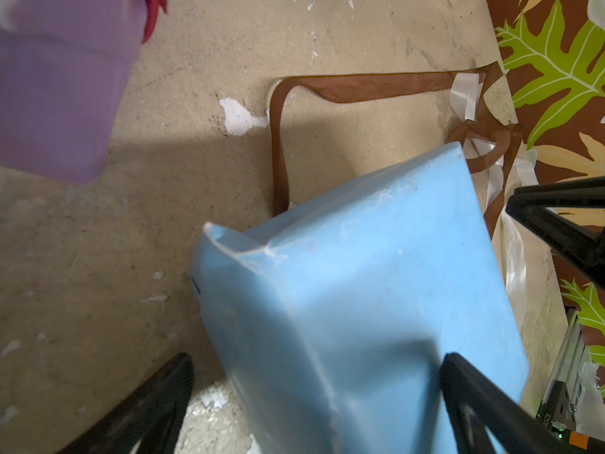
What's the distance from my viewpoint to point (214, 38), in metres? 0.148 m
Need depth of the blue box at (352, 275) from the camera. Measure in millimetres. 77 mm
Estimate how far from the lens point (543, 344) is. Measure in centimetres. 36.3 cm
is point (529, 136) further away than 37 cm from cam yes
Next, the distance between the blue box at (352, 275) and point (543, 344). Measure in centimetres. 48.0 cm
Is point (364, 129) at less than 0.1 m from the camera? no
